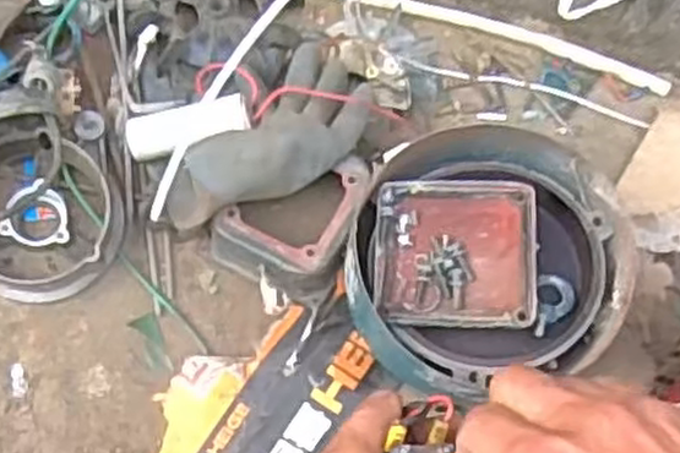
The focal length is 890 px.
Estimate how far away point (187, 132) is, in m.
0.678
